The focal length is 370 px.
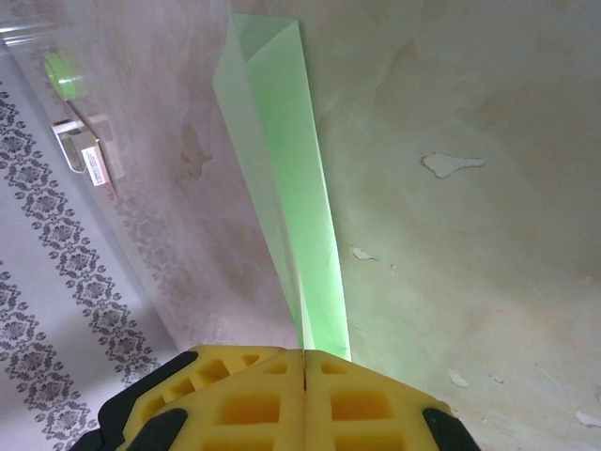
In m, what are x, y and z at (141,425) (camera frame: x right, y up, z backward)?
(-0.055, -0.068, -0.127)

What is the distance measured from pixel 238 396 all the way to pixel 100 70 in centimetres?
30.5

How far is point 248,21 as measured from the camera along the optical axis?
0.13 m

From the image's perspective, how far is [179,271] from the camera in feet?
1.26

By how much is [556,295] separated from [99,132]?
16.73 inches

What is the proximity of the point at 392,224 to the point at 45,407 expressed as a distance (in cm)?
74.1

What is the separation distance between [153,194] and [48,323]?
1.562ft

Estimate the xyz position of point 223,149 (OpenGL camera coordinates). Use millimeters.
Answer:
(-39, 40, -186)

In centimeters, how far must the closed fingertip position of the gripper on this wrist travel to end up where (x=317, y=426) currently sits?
3.5

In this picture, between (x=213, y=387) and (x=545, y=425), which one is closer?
(x=213, y=387)

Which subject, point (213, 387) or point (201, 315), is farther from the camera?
point (201, 315)

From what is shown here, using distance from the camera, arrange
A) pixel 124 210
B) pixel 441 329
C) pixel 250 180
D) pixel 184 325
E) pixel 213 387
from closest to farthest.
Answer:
pixel 213 387
pixel 441 329
pixel 250 180
pixel 124 210
pixel 184 325

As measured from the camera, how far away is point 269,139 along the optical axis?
0.14 metres

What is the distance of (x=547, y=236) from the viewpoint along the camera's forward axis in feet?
0.27

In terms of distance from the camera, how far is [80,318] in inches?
25.97

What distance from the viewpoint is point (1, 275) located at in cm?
61.6

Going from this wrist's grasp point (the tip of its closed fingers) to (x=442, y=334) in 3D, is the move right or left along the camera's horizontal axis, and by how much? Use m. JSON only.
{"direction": "right", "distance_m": 0.047}

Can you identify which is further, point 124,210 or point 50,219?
point 50,219

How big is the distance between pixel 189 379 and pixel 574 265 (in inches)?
5.03

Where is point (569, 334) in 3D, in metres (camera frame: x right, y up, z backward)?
(0.066, -0.026, -0.090)

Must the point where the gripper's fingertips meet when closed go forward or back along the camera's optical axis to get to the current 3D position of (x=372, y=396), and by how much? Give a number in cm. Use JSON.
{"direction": "back", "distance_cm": 2.3}

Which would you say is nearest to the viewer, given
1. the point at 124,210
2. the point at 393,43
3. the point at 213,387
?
the point at 213,387

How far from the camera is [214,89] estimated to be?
16.4 cm

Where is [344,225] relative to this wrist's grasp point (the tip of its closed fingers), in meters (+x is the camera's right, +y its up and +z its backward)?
(0.016, 0.037, -0.045)

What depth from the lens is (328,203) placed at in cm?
13.9

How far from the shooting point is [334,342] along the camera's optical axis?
17.3 centimetres
